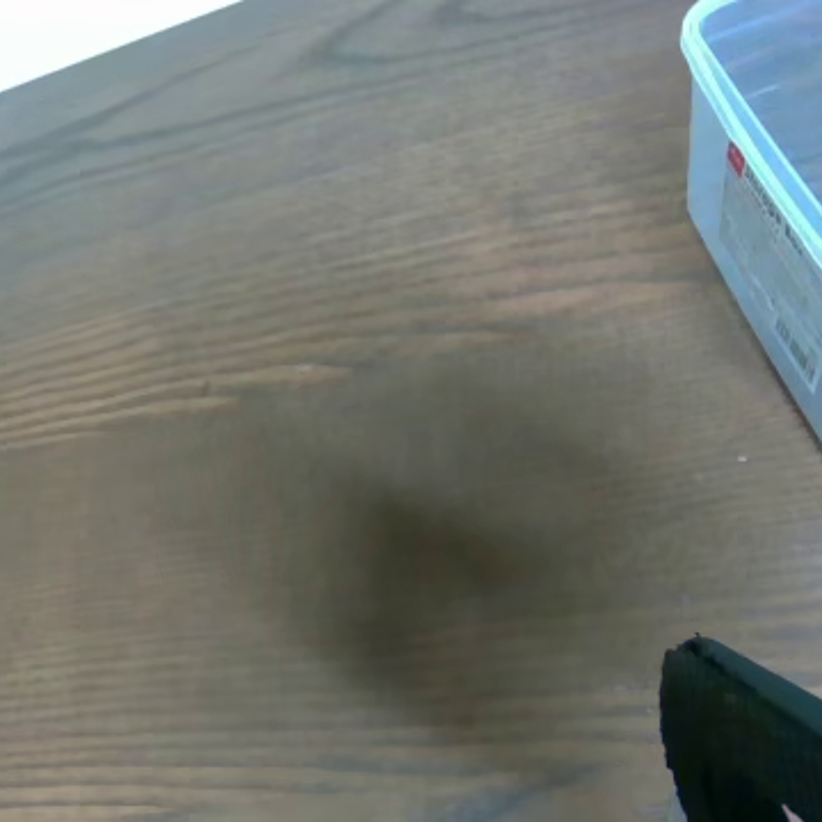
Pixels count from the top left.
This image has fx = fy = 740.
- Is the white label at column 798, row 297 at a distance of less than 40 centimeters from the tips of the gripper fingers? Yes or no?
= yes
